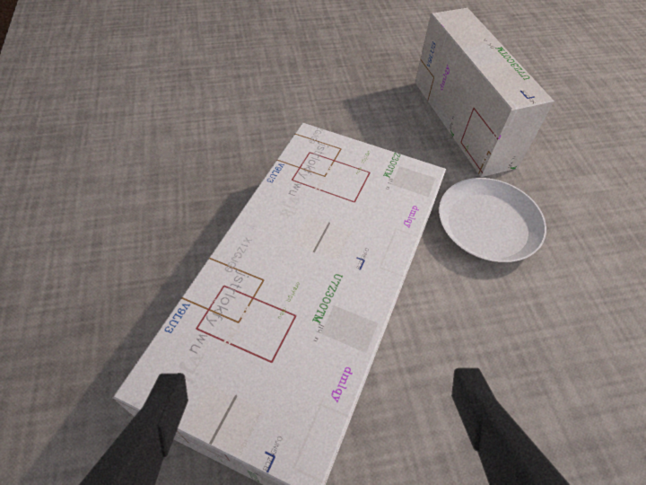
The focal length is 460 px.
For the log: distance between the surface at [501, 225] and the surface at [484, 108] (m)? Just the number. 0.086
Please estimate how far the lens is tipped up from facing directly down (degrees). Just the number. 35
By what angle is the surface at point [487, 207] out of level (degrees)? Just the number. 0
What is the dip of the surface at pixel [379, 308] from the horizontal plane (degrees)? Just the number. 0
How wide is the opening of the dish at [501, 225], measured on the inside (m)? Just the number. 0.072
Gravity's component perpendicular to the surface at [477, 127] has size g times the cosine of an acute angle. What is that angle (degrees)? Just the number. 90
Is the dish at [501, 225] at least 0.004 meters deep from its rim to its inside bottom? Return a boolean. True
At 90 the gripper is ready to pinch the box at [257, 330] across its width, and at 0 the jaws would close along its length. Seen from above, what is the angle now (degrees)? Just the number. 65
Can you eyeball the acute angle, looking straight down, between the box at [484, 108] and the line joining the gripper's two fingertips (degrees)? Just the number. 73
